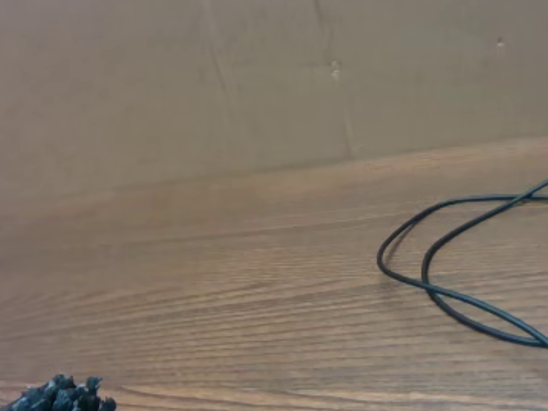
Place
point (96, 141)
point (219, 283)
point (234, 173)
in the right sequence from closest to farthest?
point (219, 283), point (234, 173), point (96, 141)

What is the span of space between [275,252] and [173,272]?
0.359 ft

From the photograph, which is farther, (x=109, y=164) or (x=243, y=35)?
(x=109, y=164)

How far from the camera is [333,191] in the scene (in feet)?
1.904

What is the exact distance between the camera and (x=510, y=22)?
51.0 cm

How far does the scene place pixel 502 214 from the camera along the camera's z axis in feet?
1.431

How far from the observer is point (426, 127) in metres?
0.596

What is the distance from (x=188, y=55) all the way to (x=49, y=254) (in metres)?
0.305

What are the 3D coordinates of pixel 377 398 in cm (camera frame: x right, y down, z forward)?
(6.6, 12.2, 30.4)

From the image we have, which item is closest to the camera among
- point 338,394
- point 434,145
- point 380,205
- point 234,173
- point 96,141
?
point 338,394

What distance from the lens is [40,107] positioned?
0.780m

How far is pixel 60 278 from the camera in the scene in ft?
1.918

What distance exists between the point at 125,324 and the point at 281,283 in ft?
0.481

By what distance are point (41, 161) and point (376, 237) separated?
59.5 centimetres

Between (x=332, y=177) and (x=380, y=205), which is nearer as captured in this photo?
(x=380, y=205)

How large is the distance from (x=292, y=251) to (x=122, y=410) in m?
0.204

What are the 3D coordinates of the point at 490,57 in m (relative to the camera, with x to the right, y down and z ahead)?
(0.243, -0.166, 0.533)

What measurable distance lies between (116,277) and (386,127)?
1.178 feet

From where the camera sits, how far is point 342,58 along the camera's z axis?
1.946 ft

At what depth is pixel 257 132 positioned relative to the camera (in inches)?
26.77

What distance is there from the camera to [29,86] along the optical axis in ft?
2.519

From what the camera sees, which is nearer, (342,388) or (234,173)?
(342,388)

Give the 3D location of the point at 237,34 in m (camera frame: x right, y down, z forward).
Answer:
(-0.042, -0.209, 0.624)
